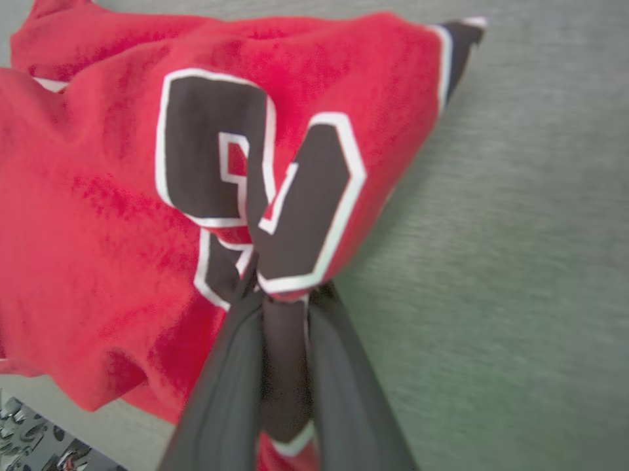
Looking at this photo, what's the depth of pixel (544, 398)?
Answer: About 96 millimeters
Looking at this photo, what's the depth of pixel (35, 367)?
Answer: About 124 millimeters
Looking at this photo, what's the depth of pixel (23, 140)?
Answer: About 108 millimeters
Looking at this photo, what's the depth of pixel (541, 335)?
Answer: About 96 millimeters
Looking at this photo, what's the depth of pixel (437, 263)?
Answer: About 103 millimeters
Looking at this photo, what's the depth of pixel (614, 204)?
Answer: About 91 millimeters
